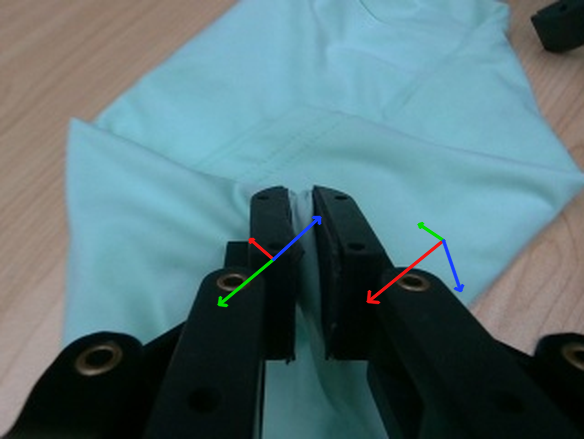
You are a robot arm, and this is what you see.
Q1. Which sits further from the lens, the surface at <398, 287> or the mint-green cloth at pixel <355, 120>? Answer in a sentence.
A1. The mint-green cloth at pixel <355, 120> is the farther one.

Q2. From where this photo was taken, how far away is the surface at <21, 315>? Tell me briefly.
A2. Roughly 0.133 m from the viewpoint.

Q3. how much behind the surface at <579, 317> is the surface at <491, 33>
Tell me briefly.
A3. 0.059 m more distance.

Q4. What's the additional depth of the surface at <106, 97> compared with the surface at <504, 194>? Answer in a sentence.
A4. Depth difference is 0.047 m.

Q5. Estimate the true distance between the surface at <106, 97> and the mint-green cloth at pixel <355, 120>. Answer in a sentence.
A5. I'd say 0.116 m.

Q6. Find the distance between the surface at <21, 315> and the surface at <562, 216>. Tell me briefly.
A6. roughly 0.202 m

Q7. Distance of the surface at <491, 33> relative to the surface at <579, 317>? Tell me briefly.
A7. Estimated: 0.135 m.

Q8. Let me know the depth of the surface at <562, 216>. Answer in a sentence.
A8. The surface at <562, 216> sits about 0.155 m away.

